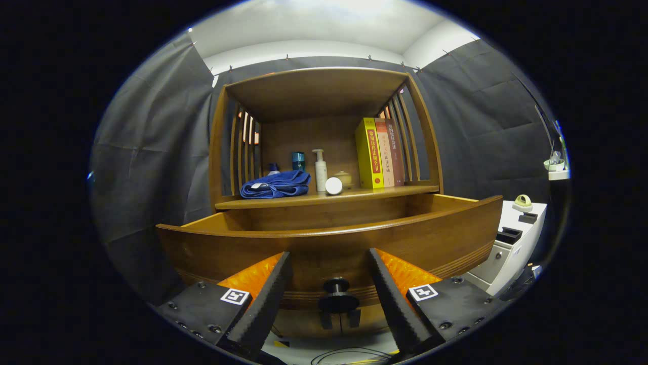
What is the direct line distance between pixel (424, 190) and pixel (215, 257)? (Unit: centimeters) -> 43.6
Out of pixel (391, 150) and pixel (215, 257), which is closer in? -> pixel (215, 257)
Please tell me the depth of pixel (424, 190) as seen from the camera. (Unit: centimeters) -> 35.7
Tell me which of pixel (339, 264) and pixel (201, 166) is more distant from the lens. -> pixel (201, 166)
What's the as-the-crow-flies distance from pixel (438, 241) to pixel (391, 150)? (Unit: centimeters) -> 46.7
